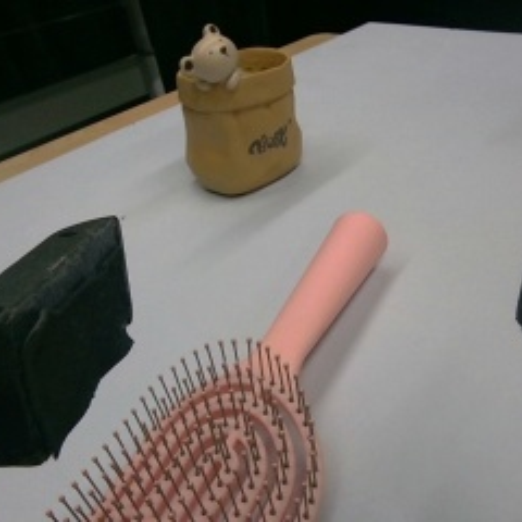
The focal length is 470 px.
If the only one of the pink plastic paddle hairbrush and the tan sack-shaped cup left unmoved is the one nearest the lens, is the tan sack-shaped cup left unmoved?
No

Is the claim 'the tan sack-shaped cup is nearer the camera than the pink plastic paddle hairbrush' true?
No

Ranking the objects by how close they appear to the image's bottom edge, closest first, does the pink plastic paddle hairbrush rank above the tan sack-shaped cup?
Yes

